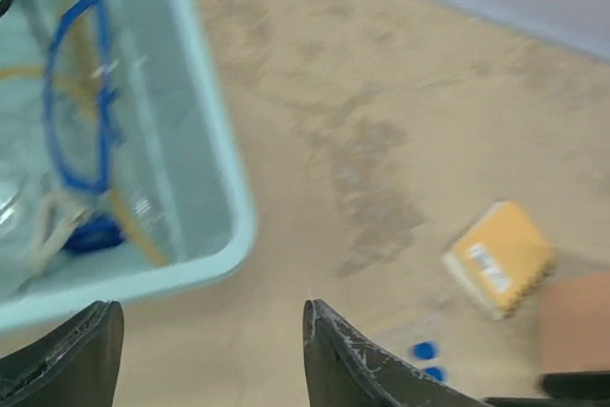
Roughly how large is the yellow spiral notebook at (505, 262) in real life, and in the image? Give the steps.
True span ≈ 8.2 cm
Edges: (472, 226), (530, 288)
Apparent span = √((530 - 472)² + (288 - 226)²) = 85 px
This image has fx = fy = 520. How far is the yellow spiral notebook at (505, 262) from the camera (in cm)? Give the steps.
Distance from the camera = focal length × true span / apparent span = 520 × 8.2 / 85 = 50.2 cm
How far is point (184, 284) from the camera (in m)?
0.26
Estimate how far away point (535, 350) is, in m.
0.50
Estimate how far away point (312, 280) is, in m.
0.45
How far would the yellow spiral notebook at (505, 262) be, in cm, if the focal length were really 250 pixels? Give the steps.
Distance from the camera = focal length × true span / apparent span = 250 × 8.2 / 85 = 24.1 cm
